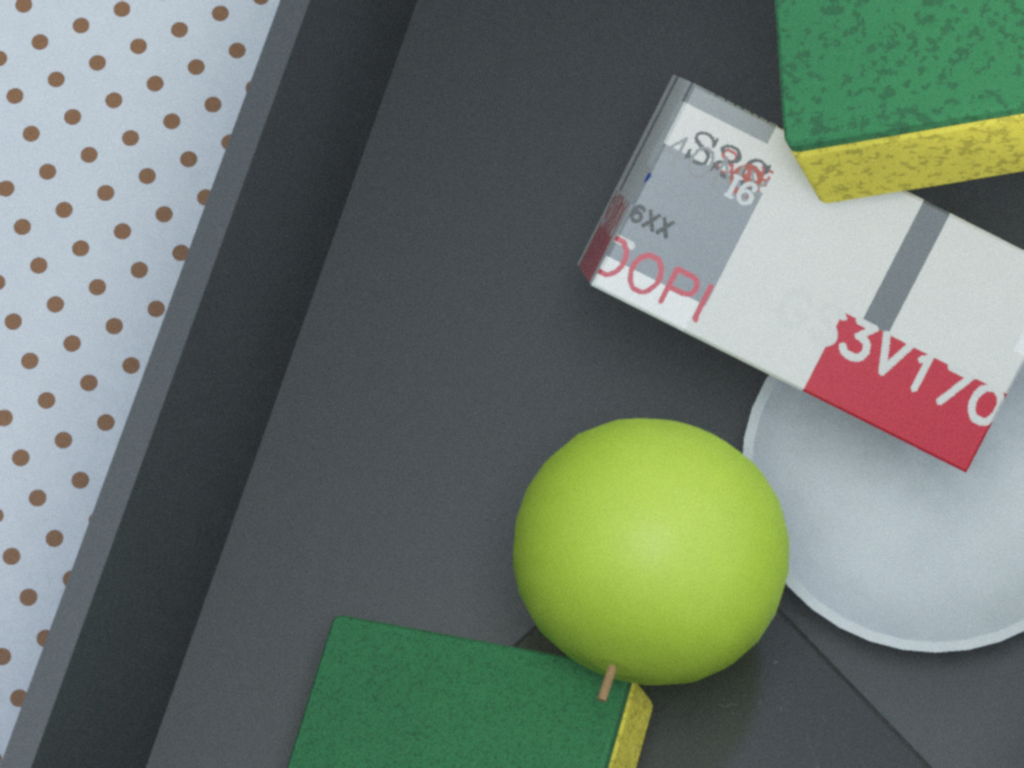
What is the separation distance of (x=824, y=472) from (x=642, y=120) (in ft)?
0.42

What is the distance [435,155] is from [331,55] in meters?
0.11

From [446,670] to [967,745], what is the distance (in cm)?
16.0

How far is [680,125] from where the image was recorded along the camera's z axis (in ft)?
3.56

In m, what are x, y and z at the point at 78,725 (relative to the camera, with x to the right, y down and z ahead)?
(-0.115, 0.091, 1.033)

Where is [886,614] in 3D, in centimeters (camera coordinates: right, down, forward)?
(11.2, 6.9, 115.9)

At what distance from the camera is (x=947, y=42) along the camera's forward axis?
1.05 metres

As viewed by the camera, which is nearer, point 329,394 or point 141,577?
point 141,577

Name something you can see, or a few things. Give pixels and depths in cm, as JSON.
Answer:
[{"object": "box", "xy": [814, 276], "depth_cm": 109.1}]

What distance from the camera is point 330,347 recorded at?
1198 mm

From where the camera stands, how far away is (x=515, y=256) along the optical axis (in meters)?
1.21

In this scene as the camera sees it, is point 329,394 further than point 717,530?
Yes

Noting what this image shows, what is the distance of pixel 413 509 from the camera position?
3.877ft

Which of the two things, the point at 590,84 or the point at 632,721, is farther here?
the point at 590,84

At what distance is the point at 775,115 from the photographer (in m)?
1.22

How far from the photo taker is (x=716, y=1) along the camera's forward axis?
1.23 metres

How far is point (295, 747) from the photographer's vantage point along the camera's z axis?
112.9 centimetres

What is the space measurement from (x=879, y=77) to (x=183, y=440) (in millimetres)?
213
